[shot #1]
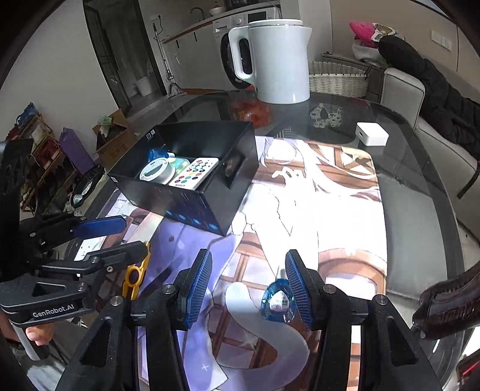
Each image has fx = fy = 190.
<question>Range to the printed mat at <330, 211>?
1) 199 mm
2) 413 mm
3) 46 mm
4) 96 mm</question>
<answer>1</answer>
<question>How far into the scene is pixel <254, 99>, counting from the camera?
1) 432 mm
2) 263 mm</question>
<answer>1</answer>
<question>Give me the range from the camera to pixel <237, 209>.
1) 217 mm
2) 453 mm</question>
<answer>1</answer>
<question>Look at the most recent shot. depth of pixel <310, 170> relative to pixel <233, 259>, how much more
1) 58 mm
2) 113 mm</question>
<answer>1</answer>
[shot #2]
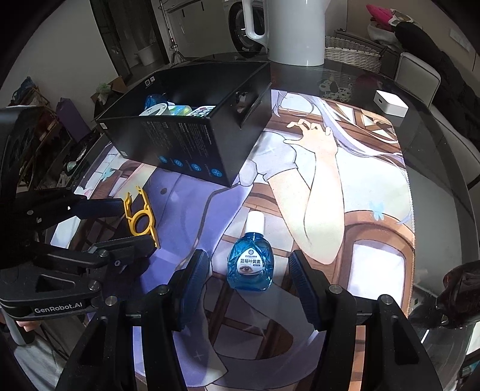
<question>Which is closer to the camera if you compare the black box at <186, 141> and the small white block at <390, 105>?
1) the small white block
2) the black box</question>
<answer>2</answer>
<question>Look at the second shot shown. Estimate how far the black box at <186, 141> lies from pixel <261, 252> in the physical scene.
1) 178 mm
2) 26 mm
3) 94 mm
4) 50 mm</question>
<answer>3</answer>
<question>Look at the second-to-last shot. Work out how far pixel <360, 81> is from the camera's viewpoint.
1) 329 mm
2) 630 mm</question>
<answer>2</answer>
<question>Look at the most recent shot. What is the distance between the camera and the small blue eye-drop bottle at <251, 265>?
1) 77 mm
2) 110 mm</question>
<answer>2</answer>
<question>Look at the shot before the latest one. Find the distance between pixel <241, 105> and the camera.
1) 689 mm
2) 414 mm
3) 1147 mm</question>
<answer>2</answer>
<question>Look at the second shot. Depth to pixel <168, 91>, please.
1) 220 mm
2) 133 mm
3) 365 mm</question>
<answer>1</answer>
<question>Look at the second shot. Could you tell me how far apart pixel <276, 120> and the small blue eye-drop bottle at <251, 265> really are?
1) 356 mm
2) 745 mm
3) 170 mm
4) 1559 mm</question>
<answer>3</answer>
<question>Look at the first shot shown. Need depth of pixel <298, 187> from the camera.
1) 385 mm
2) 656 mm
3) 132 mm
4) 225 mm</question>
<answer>4</answer>
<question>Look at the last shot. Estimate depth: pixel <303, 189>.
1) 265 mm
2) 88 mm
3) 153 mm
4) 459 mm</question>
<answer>3</answer>
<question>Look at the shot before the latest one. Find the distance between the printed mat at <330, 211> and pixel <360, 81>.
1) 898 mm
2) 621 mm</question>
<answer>1</answer>
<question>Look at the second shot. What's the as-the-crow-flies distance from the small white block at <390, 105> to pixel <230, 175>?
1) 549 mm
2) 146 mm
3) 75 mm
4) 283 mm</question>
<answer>4</answer>
